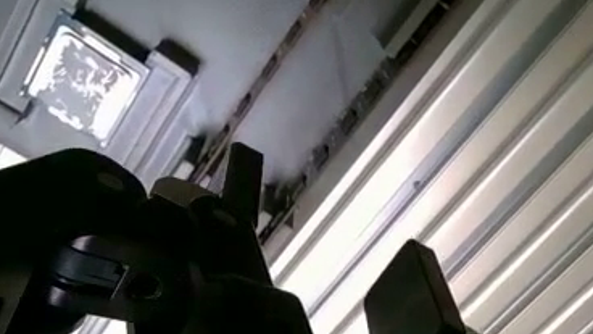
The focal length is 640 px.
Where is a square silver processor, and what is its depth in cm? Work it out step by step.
Pixel: (82, 79)
Opposite edges: (38, 52), (129, 107)
Apparent size = √((129 − 38)² + (107 − 52)²) = 106 px
Actual size ≈ 3.8 cm
Depth = focal length × actual size ÷ apparent size = 640 × 3.8 ÷ 106 = 22.9 cm
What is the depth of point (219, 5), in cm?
23.4
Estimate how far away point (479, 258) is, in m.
0.292
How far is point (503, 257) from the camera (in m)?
0.291
